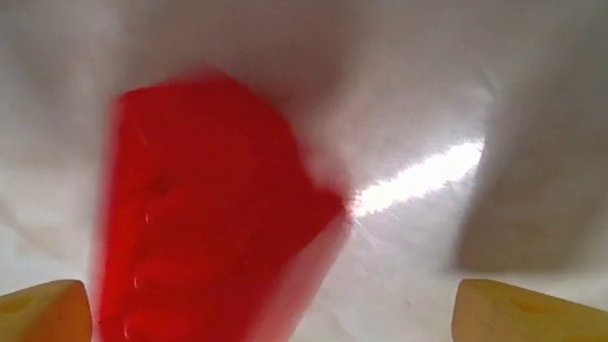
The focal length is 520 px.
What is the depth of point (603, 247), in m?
0.09
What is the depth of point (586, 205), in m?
0.08
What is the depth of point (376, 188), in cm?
9.2
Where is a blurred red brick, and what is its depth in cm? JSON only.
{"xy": [204, 248], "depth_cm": 8.4}
